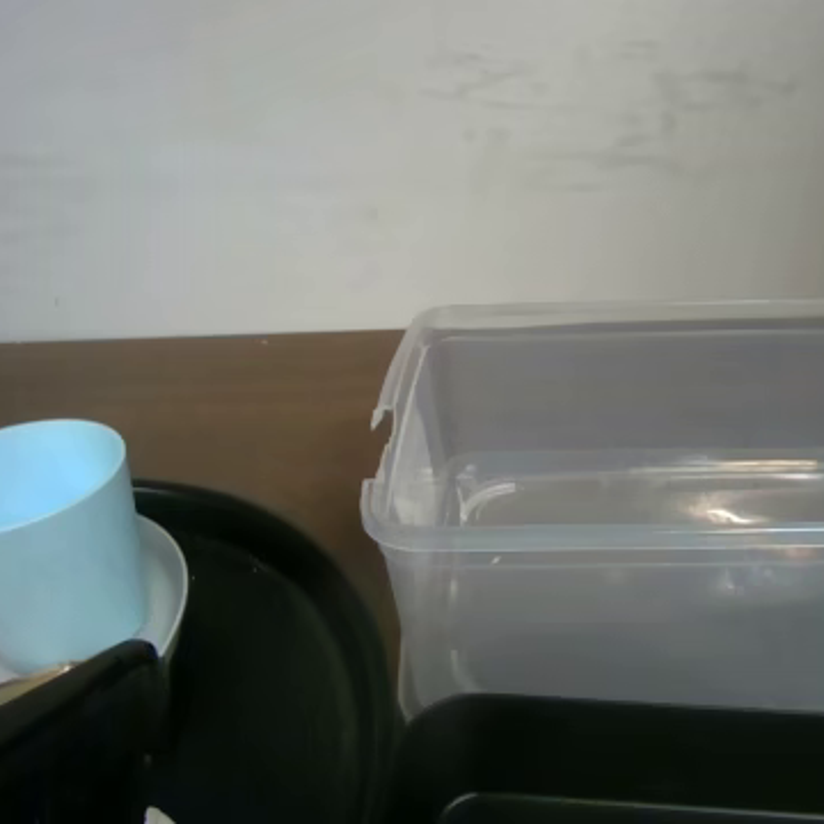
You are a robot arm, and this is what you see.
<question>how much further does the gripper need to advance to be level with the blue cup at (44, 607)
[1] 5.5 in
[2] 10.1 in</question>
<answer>[1]</answer>
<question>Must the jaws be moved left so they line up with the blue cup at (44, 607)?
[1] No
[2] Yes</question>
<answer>[2]</answer>
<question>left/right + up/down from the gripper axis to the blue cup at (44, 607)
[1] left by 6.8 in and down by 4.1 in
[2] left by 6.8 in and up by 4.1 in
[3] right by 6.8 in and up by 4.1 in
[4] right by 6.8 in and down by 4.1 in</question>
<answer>[1]</answer>
